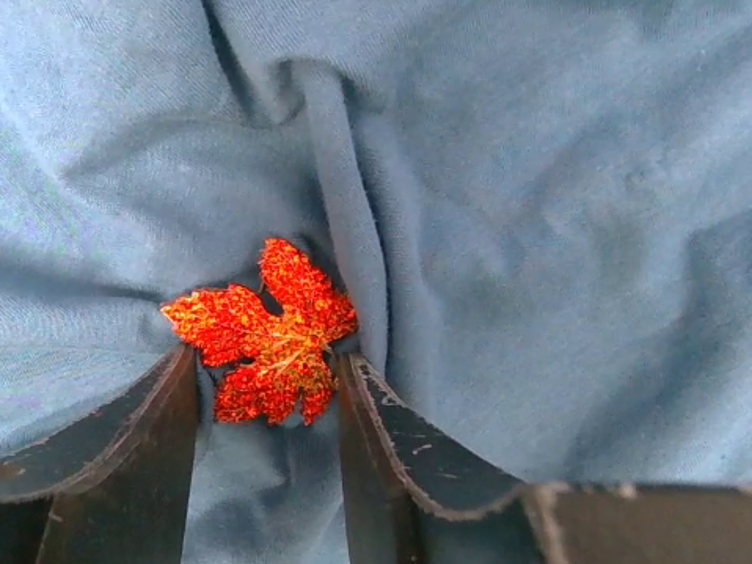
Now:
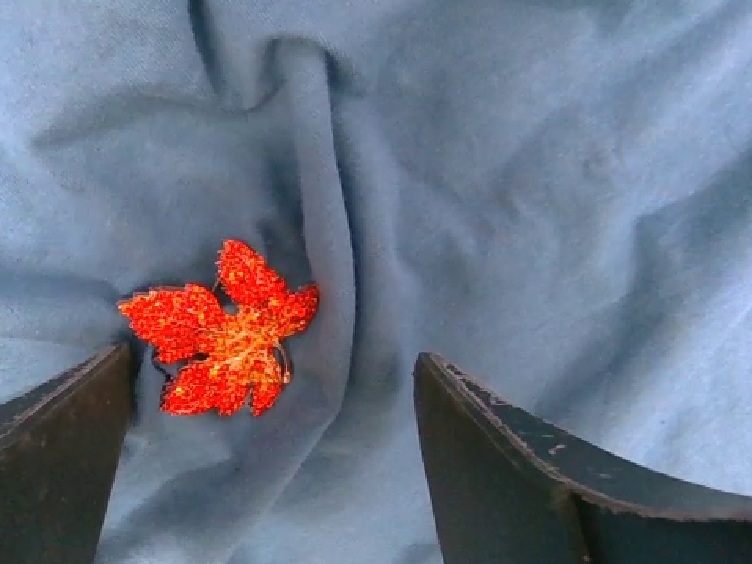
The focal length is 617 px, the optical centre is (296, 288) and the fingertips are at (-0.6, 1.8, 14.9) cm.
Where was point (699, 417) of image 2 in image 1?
out of view
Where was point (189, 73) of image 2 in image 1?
[214, 95]
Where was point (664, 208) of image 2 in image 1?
[721, 223]
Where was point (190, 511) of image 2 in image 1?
[244, 529]
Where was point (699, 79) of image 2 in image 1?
out of view
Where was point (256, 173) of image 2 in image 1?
[292, 188]
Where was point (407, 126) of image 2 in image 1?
[430, 142]
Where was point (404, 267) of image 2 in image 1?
[431, 290]
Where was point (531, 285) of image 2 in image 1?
[568, 308]
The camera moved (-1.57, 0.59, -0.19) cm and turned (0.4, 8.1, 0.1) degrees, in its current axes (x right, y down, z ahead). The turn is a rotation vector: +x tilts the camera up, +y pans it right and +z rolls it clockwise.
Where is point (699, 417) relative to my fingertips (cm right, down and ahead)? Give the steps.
In image 1: out of view, so can't triangulate
Depth ≈ 17.0 cm
Right of the camera ≈ 11.3 cm
Down from the camera ≈ 3.6 cm
From the fingertips = (right, down, depth) − fingertips = (11.3, 3.6, 17.0) − (-0.6, 1.8, 14.9) = (11.9, 1.8, 2.1) cm
Would closing now pinch that exact spot? no
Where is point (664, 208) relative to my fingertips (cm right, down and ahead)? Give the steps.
In image 1: (721, 223)
Lens distortion: small
With the camera's turn undone = (721, 223) rotated by (-0.4, -8.1, -0.1) degrees = (603, 232)
Parallax in x = 603 − 664 = -61 px
Pixels from centre = 603 − 296 = 307 px
Depth = (focal length × move right − pixels from centre × move ahead) ÷ parallax = (617 × (-1.57) − 307 × (-0.19)) ÷ (-61) = (-968.69 − (-58.33)) ÷ (-61) = -910.36 ÷ (-61) = 14.9 cm
Right of the camera = (x − centre x) × depth ÷ focal length = (664 − 296) × 14.9 ÷ 617 = 8.9 cm
Down from the camera = (y − centre y) × depth ÷ focal length = (208 − 288) × 14.9 ÷ 617 = -1.9 cm
From the fingertips = (right, down, depth) − fingertips = (8.9, -1.9, 14.9) − (-0.6, 1.8, 14.9) = (9.5, -3.7, 0.0) cm
Would closing now pinch that exact spot? no
